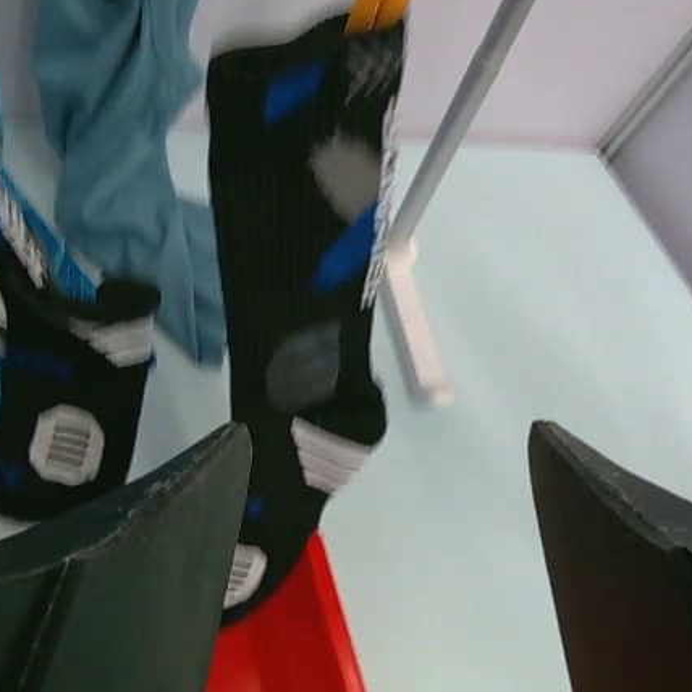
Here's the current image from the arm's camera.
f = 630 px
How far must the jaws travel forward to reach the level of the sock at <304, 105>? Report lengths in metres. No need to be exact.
About 0.12 m
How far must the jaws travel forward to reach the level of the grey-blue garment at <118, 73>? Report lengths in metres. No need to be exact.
About 0.38 m
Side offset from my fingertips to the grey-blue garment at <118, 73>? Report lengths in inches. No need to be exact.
Left 8 in
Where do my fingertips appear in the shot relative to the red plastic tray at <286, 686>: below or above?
Above
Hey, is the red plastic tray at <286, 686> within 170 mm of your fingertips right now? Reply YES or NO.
NO
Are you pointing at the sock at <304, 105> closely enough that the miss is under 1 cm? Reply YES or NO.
NO
